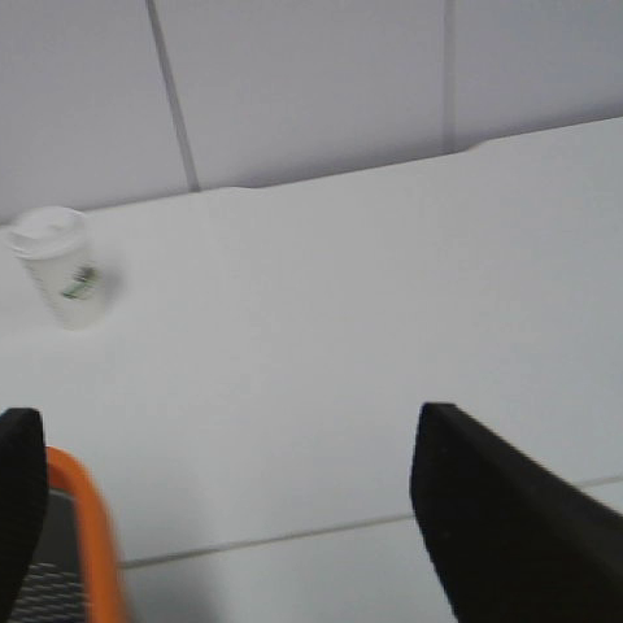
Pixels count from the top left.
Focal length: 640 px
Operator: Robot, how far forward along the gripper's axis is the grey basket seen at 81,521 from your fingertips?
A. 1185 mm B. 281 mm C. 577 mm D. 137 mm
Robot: D
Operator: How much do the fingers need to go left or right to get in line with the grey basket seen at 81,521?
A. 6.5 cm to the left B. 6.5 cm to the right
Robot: A
